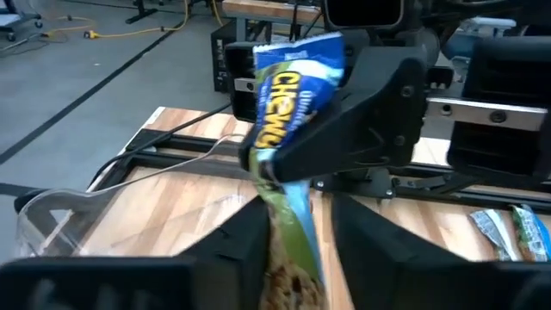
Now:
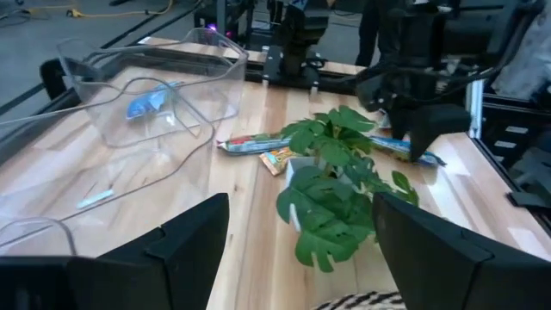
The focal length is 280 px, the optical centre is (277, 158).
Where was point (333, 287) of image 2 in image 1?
out of view
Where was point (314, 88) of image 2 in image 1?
[387, 200]
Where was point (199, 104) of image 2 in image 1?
hidden
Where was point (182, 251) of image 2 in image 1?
on the gripper
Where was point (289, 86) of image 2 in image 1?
[349, 192]
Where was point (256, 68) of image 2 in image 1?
hidden
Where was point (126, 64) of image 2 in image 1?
[135, 163]
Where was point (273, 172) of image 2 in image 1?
out of view
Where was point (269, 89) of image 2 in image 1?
[324, 200]
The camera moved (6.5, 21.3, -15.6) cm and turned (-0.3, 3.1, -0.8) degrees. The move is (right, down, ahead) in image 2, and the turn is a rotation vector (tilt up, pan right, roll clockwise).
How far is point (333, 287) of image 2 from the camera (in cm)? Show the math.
Match in image 1: out of view, so can't triangulate
Depth by eye ≈ 27.9 cm
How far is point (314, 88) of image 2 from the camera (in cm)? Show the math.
Match in image 1: (387, 200)
Lens distortion: small
With the camera's turn undone = (387, 200) rotated by (0.3, -3.1, 0.8) degrees = (369, 199)
Parallax in y = 199 - 88 = 111 px
Pixels from centre = 199 - 158 = 41 px
Depth = (focal length × move down - pixels from centre × move ahead) / parallax = (280 × 21.3 - 41 × (-15.6)) / 111 = (5964 - (-639.6)) / 111 = 6603.6 / 111 = 59.5 cm
